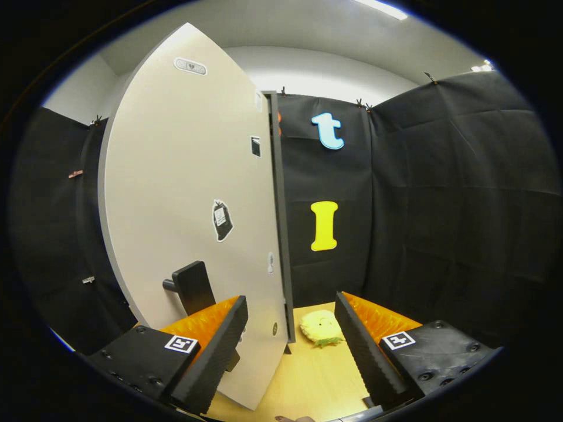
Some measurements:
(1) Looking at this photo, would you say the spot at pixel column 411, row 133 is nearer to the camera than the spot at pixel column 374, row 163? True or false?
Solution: True.
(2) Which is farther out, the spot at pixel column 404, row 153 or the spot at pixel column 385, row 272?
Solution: spot at pixel column 385, row 272
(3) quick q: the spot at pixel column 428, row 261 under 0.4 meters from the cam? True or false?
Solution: False.
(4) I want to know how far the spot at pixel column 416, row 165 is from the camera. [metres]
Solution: 0.78
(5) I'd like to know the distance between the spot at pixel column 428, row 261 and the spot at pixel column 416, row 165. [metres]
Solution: 0.56
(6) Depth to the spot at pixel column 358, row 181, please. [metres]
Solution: 1.05
